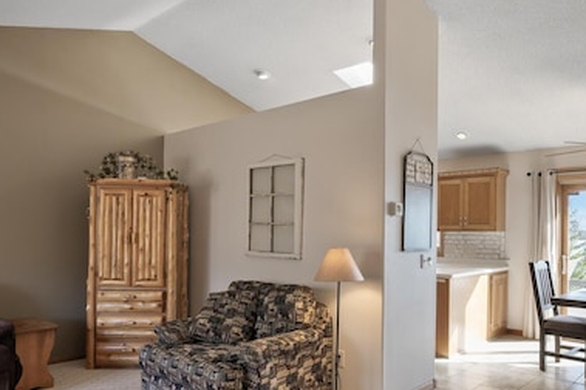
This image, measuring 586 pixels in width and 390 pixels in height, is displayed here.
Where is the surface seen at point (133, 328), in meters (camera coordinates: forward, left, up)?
(4.53, 1.54, -1.33)

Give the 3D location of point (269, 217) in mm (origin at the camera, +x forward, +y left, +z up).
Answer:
(4289, 199, -223)

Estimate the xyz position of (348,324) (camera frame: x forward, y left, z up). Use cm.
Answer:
(346, -44, -102)

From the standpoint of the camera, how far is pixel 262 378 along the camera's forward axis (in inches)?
115

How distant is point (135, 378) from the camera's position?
418 centimetres

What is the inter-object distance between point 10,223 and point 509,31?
4904mm

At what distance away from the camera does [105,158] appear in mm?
4886

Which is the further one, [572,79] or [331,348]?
[572,79]

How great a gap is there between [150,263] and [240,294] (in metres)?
1.20

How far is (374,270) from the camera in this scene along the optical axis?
331 centimetres

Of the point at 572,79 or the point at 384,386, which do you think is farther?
the point at 572,79

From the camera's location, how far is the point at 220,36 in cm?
511

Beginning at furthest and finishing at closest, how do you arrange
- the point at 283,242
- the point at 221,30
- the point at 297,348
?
the point at 221,30
the point at 283,242
the point at 297,348

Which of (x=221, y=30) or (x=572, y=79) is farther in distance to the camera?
(x=221, y=30)

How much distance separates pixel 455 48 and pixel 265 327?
10.0ft

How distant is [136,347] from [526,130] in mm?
4984

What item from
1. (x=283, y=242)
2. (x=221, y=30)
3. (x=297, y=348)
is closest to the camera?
(x=297, y=348)

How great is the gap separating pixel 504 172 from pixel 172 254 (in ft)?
14.2

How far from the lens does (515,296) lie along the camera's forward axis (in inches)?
227

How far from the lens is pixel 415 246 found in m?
3.53

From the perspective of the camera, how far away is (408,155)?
3.48 m

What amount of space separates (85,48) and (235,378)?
13.1 ft

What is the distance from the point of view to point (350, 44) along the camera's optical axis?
4715 mm
